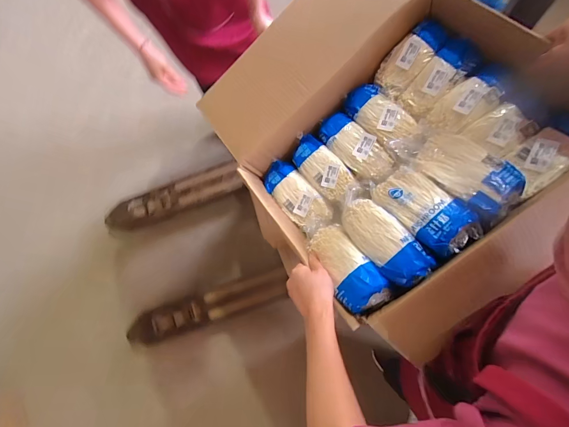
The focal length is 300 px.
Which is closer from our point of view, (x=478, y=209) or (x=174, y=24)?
(x=478, y=209)

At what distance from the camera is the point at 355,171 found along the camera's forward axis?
603mm

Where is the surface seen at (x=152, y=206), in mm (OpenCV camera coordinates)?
(-611, -33, 1401)

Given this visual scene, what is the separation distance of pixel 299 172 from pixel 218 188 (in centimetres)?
83.5

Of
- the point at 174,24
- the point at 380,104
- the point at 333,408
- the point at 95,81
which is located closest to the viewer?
the point at 333,408

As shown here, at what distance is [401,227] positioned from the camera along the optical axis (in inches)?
18.33

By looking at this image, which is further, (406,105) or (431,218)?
(406,105)

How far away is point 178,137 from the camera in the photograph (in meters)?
1.536

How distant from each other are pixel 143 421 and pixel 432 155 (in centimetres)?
175.4

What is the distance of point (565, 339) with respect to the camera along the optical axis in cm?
19.4

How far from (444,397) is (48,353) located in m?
1.780

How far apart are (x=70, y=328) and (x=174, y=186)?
946 millimetres

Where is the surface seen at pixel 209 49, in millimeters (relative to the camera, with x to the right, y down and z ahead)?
(-240, -524, 969)

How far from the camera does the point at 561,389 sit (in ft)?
0.543

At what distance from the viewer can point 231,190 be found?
1.414 meters

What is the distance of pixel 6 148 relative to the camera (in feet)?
4.619

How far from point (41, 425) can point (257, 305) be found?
1.137 metres

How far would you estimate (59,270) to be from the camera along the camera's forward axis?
1596 mm

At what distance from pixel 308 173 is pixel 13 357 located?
5.691 feet

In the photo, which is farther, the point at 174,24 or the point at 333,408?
the point at 174,24

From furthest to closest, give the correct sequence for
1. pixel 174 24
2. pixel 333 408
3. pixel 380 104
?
pixel 174 24, pixel 380 104, pixel 333 408

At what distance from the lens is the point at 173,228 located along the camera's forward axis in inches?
57.37

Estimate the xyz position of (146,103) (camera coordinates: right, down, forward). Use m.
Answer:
(-0.832, -0.663, 1.827)
